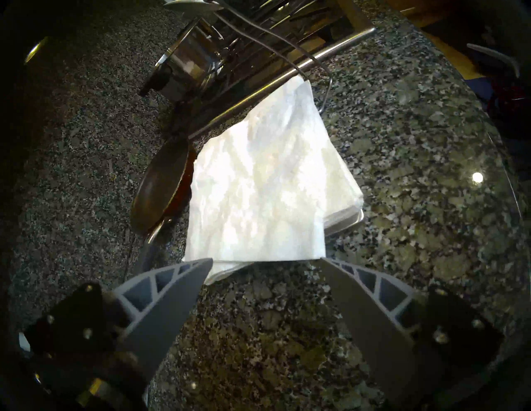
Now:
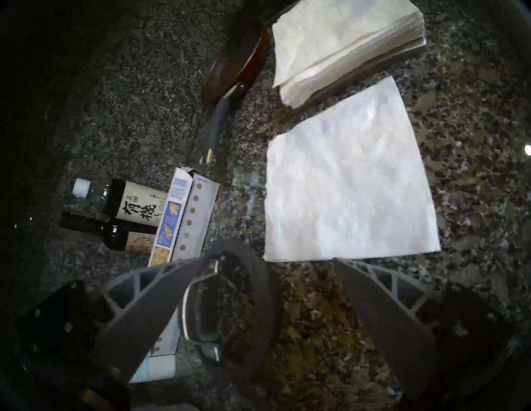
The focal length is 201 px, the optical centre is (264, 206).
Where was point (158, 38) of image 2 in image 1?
[83, 149]
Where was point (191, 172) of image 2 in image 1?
hidden
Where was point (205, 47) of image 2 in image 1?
[137, 153]
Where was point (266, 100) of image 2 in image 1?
hidden
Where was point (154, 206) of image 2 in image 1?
hidden
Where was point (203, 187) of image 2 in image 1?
hidden
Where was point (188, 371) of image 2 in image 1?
out of view
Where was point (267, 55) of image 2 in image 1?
hidden
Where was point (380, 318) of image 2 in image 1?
on the gripper
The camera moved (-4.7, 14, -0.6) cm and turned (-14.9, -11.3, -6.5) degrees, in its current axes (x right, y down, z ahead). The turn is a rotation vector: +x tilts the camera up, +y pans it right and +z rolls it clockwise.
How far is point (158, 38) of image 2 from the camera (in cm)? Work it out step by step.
Same point in image 1: (83, 149)
Lens distortion: too large to triangulate
Depth ≈ 41.1 cm
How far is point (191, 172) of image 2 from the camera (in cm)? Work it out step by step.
Same point in image 1: hidden, so can't triangulate
Depth ≈ 31.9 cm
